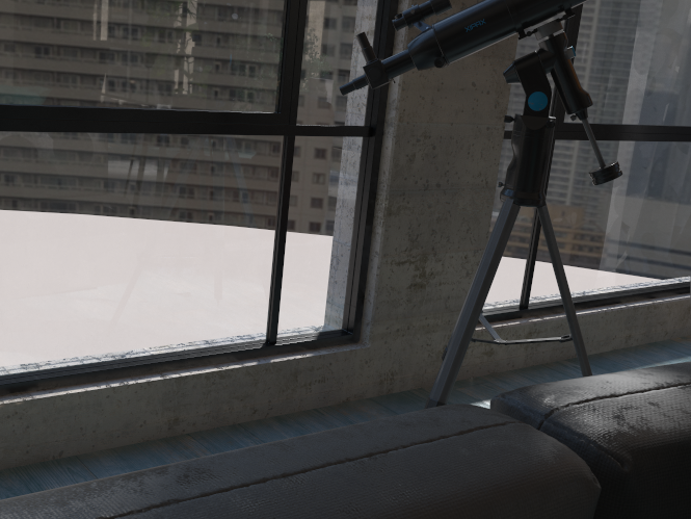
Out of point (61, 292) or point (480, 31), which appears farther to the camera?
point (61, 292)

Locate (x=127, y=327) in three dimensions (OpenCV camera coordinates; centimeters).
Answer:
(-56, 17, 234)

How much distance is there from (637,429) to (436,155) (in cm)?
183

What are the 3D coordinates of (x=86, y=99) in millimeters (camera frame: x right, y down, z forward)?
(-605, -374, 2126)

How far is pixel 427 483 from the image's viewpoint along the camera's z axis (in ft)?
2.68

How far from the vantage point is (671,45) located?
137 inches

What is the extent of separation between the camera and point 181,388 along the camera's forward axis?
2405 millimetres

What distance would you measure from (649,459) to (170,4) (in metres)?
1.64

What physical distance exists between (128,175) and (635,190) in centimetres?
211

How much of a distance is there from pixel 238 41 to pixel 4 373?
1010 mm

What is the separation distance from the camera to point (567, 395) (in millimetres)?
1081

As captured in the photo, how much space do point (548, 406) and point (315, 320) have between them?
1.71 metres

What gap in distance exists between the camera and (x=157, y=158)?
228 cm

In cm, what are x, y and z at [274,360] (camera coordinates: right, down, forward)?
(-20, 29, 259)

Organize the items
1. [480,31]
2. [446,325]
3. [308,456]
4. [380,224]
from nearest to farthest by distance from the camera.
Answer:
1. [308,456]
2. [480,31]
3. [380,224]
4. [446,325]

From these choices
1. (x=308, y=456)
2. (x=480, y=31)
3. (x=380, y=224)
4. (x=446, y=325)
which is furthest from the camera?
(x=446, y=325)

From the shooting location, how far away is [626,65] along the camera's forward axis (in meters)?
3.35

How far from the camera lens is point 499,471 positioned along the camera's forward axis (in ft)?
2.83

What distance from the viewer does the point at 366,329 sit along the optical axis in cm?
281

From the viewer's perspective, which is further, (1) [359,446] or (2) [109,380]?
(2) [109,380]

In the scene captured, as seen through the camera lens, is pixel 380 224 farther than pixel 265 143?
Yes

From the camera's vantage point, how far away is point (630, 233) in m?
3.63

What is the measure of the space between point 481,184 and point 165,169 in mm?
1082
